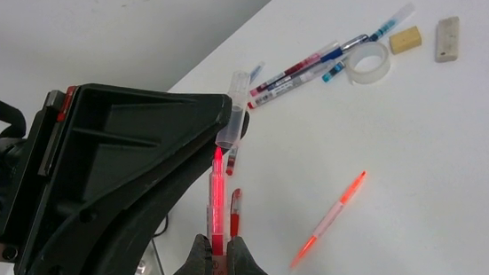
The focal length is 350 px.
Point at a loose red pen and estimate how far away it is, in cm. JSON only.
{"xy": [327, 218], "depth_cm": 39.2}
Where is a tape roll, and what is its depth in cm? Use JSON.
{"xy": [369, 61], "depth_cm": 44.7}
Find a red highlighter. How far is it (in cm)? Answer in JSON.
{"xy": [218, 196], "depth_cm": 14.5}
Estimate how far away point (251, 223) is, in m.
0.45
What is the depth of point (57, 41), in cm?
60.6
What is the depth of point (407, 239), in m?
0.35
